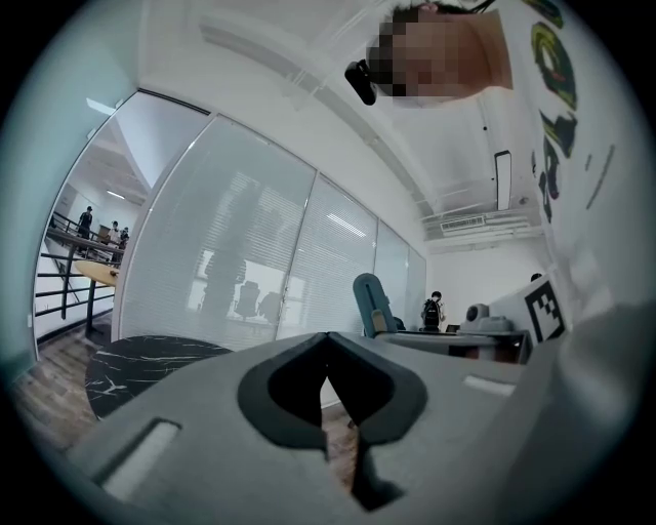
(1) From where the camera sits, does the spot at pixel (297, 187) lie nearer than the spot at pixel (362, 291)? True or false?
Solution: false
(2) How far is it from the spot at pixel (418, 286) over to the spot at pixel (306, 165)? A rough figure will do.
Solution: 303 centimetres
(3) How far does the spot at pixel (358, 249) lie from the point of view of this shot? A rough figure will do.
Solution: 181 centimetres
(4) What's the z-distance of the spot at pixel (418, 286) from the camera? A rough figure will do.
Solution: 294 centimetres
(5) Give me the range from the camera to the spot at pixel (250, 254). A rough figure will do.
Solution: 107 centimetres
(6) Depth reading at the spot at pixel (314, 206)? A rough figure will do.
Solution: 147 centimetres
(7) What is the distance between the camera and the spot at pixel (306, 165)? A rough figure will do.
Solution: 146 centimetres
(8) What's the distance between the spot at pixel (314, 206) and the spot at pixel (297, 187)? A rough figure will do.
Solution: 24 centimetres
